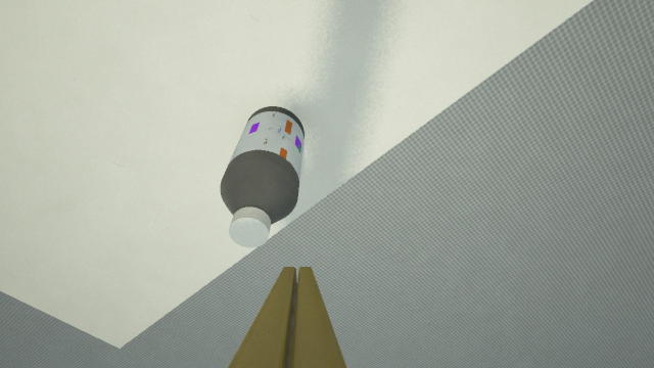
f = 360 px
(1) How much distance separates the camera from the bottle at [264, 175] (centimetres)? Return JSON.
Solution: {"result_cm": 29.2}
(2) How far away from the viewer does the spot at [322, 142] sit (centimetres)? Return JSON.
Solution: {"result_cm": 42.3}
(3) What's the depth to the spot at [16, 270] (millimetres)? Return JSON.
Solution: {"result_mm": 534}
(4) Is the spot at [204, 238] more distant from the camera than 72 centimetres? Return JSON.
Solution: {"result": false}
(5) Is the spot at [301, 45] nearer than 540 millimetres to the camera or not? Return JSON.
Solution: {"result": true}
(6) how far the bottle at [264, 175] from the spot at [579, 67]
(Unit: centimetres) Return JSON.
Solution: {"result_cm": 134.5}
